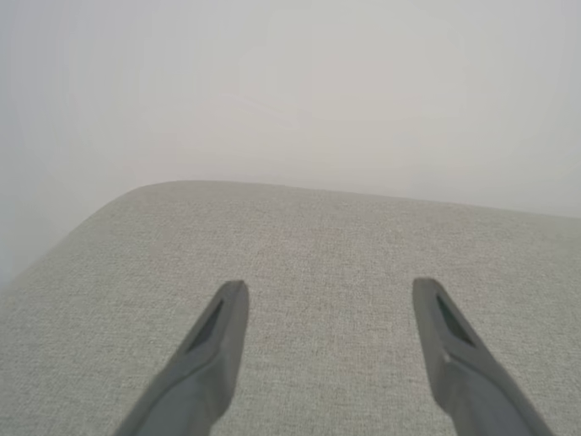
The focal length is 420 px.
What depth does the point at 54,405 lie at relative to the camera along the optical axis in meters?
0.250

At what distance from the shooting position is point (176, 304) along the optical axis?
31.8 cm

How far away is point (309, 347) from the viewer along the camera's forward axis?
0.905ft

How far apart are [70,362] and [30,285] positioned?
0.357ft

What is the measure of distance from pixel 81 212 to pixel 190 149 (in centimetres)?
25.1

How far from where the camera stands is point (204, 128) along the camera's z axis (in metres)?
0.661

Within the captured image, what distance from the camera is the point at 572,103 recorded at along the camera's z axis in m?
0.560

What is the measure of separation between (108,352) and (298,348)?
123mm

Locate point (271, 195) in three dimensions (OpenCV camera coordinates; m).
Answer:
(-0.021, -0.026, 0.484)

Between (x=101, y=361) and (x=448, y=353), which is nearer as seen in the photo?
(x=448, y=353)

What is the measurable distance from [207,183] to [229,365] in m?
0.449

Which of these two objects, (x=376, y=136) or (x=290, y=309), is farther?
(x=376, y=136)

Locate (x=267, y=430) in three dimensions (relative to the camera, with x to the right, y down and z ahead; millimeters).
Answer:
(-13, 117, 230)

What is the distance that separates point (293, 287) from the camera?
329 mm

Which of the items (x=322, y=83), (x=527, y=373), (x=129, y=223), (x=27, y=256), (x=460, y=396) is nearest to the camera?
(x=460, y=396)

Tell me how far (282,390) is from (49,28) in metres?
0.625

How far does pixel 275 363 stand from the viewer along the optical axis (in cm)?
26.7

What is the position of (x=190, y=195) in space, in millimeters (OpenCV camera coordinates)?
(-115, -26, 495)

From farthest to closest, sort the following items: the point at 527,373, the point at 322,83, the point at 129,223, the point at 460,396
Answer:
1. the point at 322,83
2. the point at 129,223
3. the point at 527,373
4. the point at 460,396

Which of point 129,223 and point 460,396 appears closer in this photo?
point 460,396

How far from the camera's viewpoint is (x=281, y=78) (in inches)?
23.85

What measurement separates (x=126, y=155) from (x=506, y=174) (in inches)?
24.00

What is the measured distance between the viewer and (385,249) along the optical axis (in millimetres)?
372
